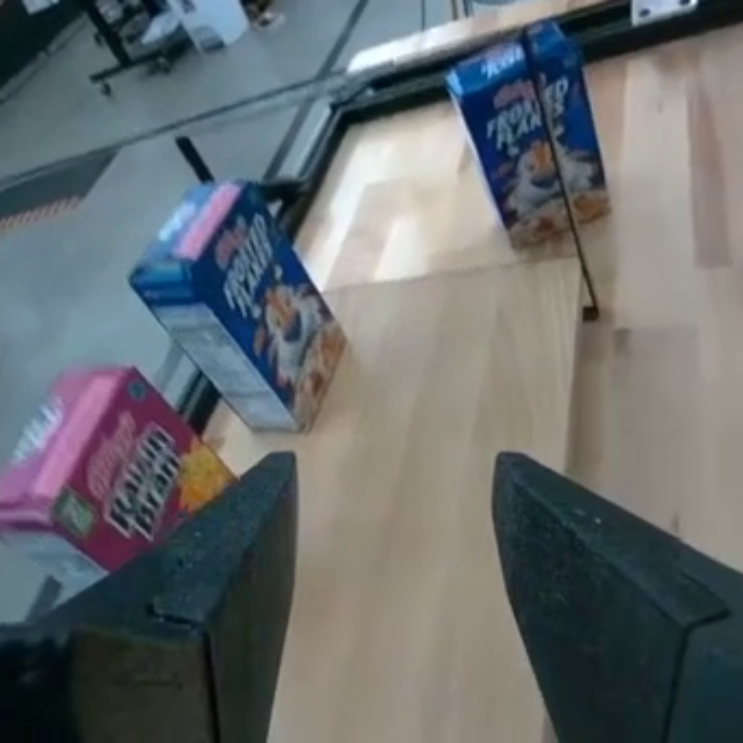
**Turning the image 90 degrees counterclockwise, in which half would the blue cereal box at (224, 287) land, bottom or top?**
Bottom

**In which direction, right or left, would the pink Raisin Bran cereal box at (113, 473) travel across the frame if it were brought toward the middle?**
Right

